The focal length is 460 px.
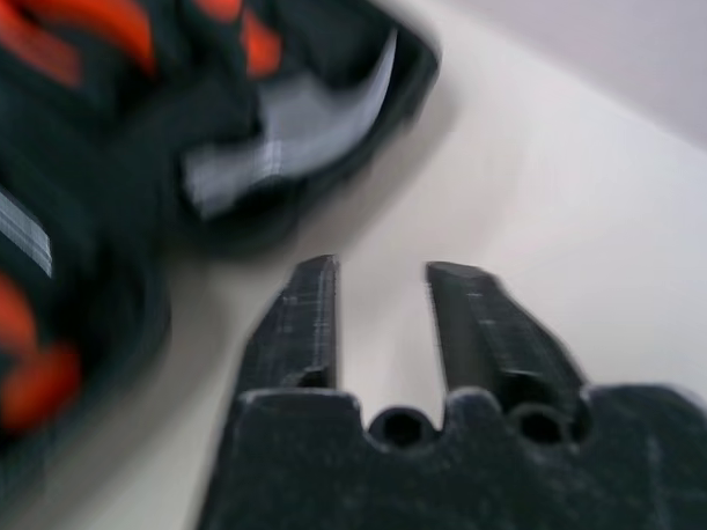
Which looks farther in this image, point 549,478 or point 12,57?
point 12,57

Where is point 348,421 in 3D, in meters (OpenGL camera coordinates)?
(-0.001, -0.021, -0.061)

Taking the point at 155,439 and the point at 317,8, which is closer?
the point at 155,439

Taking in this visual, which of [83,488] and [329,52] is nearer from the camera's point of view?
[83,488]

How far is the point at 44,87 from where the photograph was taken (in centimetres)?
16.5

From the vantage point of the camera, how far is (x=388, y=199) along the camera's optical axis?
0.185 m

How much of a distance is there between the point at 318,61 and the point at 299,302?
0.137 m

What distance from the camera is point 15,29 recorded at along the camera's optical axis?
0.172 m

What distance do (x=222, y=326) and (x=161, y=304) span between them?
0.022 meters

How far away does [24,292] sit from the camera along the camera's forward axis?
135 millimetres

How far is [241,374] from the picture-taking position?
70mm

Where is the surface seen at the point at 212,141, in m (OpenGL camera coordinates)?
(-0.051, 0.044, -0.163)

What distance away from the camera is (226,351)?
0.155 metres

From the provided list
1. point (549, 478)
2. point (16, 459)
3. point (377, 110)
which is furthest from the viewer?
point (377, 110)

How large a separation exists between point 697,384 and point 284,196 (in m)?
0.167

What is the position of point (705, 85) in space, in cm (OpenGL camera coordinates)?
(18.3, 9.4, -23.6)

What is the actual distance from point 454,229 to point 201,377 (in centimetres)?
10.8

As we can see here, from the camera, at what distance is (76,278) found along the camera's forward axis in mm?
143

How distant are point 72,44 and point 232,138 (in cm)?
8.0

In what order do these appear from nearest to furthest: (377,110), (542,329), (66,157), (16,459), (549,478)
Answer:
(549,478) → (542,329) → (16,459) → (66,157) → (377,110)

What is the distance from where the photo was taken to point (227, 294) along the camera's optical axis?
165 mm

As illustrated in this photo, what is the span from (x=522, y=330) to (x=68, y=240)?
0.457 ft

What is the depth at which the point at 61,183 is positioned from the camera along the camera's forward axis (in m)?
0.150
